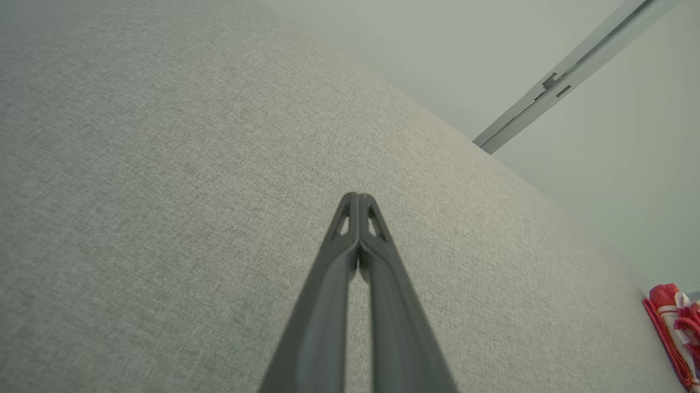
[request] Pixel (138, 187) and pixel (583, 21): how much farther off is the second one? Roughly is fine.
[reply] 37cm
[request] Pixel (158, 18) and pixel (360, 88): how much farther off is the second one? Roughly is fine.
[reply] 9cm
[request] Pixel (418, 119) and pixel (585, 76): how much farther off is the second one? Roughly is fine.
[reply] 21cm
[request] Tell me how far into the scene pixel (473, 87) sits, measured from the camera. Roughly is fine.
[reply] 65cm
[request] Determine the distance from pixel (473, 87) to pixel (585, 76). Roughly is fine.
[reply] 24cm
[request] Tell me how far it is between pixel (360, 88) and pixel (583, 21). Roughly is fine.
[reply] 54cm
